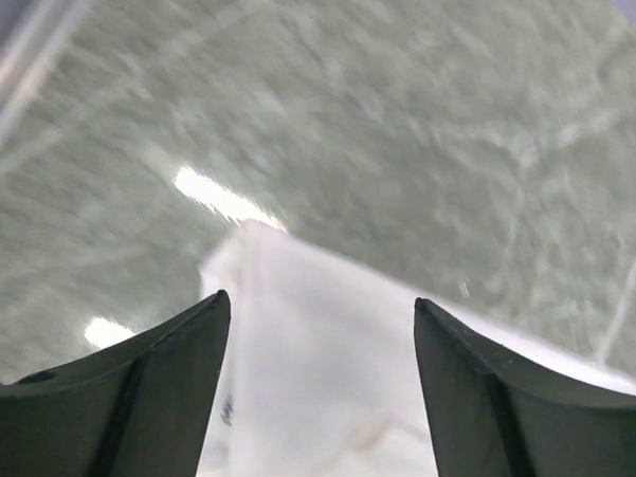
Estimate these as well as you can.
### How far am I from the white cloth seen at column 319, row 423, measured at the fingertips in millimetres? Answer in a sentence.
It's 185 mm.

